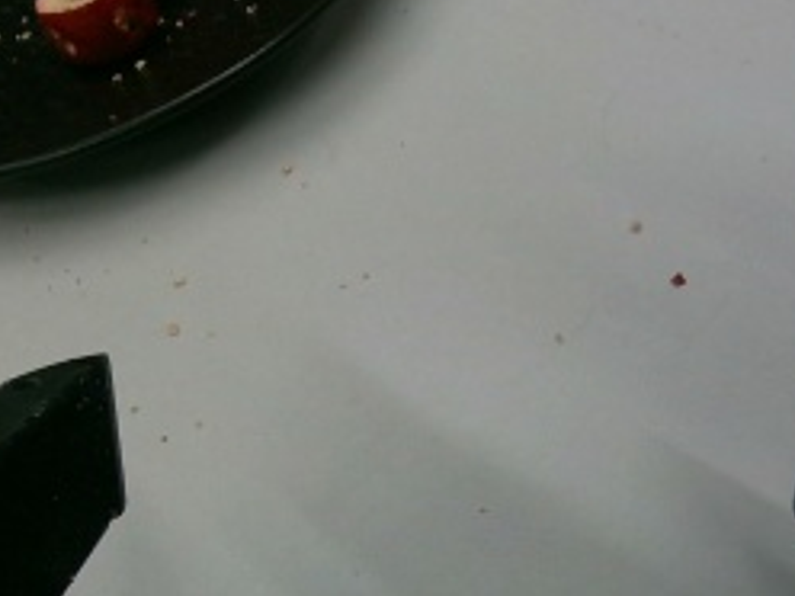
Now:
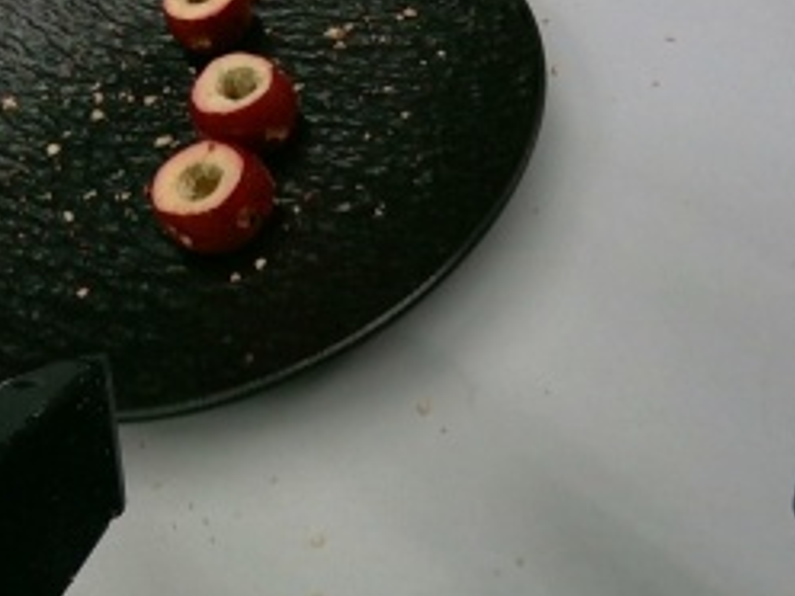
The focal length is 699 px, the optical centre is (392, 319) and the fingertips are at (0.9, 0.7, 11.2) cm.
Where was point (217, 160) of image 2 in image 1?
out of view
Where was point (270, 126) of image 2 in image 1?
out of view
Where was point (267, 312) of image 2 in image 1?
[143, 98]
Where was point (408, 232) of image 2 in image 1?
[273, 17]
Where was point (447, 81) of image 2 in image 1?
out of view
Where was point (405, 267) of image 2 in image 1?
[264, 37]
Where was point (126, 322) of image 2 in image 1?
[9, 121]
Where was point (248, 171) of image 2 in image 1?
out of view
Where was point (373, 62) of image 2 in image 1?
out of view
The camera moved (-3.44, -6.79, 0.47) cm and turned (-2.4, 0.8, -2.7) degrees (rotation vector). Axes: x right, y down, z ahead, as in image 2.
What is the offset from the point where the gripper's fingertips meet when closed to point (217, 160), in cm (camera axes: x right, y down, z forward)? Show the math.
In image 1: out of view, so can't triangulate
Depth by eye ≈ 18.3 cm
Right of the camera = (x - centre x) × depth / focal length = (217 - 392) × 18.3 / 699 = -4.6 cm
Down from the camera = (y - centre y) × depth / focal length = (160 - 319) × 18.3 / 699 = -4.2 cm
Offset = (right, down, depth) - fingertips = (-4.6, -4.2, 18.3) - (0.9, 0.7, 11.2) = (-5.5, -4.9, 7.1) cm
Between the fingers? no
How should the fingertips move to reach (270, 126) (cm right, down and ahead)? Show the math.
In image 1: out of view, so can't triangulate
Depth by eye ≈ 19.9 cm
Right of the camera = (x - centre x) × depth / focal length = (270 - 392) × 19.9 / 699 = -3.5 cm
Down from the camera = (y - centre y) × depth / focal length = (126 - 319) × 19.9 / 699 = -5.5 cm
Offset = (right, down, depth) - fingertips = (-3.5, -5.5, 19.9) - (0.9, 0.7, 11.2) = (-4.4, -6.2, 8.7) cm
Between the fingers? no
